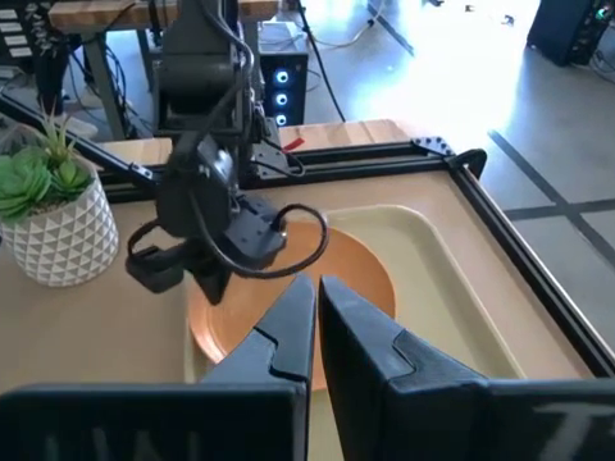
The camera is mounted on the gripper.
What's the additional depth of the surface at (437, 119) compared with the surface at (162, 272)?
241.4 cm
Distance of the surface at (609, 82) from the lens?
324.3 cm
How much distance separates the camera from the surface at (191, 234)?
30.5 cm
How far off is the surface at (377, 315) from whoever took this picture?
8.2 cm
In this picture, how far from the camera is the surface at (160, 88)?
31.6 cm
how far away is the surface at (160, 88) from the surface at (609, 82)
391.7 cm
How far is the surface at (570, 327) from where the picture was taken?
52.3 cm
